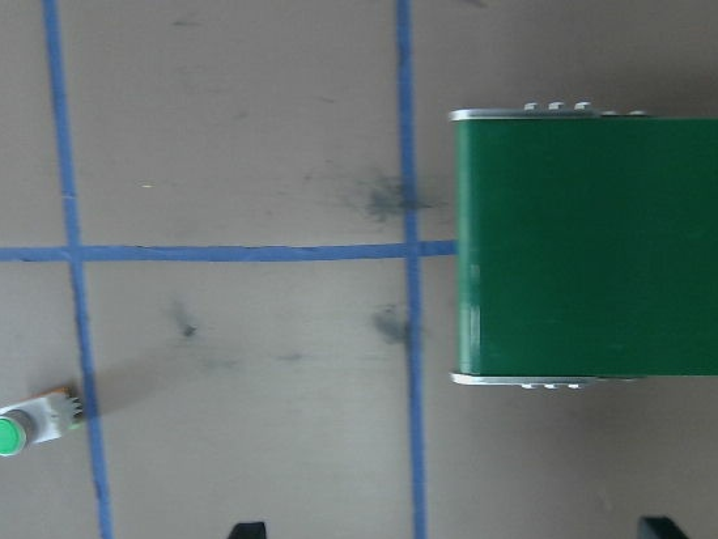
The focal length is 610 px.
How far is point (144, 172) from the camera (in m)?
0.421
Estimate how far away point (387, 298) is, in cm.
42.9
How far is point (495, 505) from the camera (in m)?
0.450
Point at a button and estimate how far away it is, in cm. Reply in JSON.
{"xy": [29, 424], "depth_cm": 40.1}
